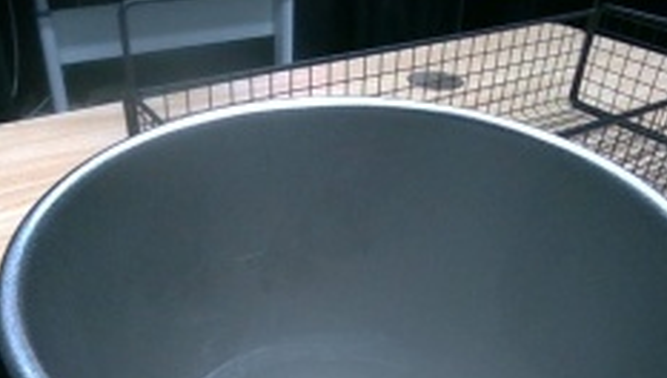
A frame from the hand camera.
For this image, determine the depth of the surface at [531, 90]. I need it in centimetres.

It's about 55.7 cm away.

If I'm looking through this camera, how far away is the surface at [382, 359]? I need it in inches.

Estimated at 5.0 in.

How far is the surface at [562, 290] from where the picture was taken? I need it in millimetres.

Roughly 97 mm.

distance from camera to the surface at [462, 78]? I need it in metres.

The camera is 0.574 m from the surface at [462, 78].

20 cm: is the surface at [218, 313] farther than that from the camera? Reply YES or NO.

NO

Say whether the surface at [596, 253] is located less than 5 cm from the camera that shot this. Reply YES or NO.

NO

